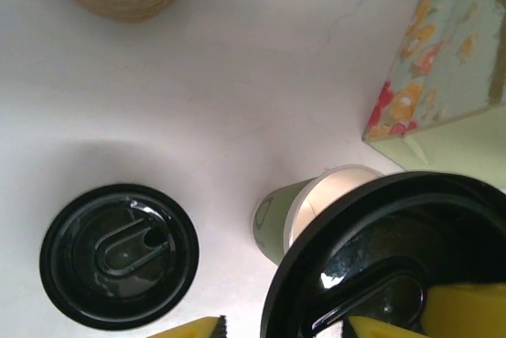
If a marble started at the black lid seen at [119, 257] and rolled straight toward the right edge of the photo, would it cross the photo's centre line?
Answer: Yes
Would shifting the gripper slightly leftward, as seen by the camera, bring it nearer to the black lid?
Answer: Yes
